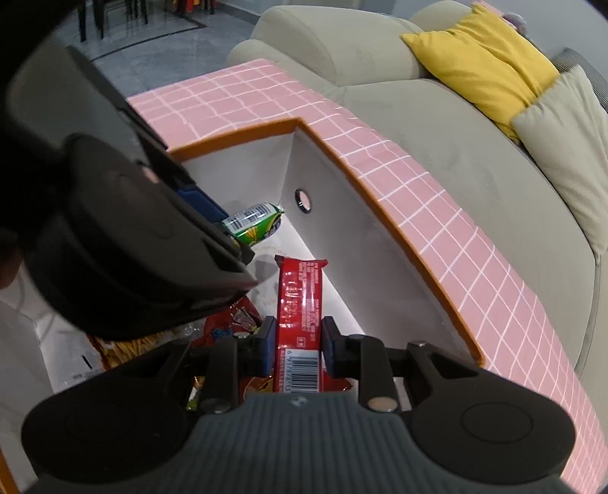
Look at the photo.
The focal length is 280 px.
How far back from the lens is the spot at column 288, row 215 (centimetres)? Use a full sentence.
As far as I can tell, the spot at column 288, row 215 is 27.6 centimeters from the camera.
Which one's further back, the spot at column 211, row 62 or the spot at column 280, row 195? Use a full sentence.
Comparing the spot at column 211, row 62 with the spot at column 280, row 195, the object at greater depth is the spot at column 211, row 62.
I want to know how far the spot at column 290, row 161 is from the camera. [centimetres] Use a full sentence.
The distance between the lens and the spot at column 290, row 161 is 22.8 centimeters.
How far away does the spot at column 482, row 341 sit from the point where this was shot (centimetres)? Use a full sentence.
The distance between the camera and the spot at column 482, row 341 comes out to 26.4 centimeters.
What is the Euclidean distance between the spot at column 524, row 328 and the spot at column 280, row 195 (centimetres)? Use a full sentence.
A string stretched from the spot at column 524, row 328 to the spot at column 280, row 195 would measure 36.1 centimeters.
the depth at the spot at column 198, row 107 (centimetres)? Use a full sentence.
The depth at the spot at column 198, row 107 is 34.0 centimeters.
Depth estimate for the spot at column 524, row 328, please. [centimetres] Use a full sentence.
The range from the camera to the spot at column 524, row 328 is 28.8 centimeters.
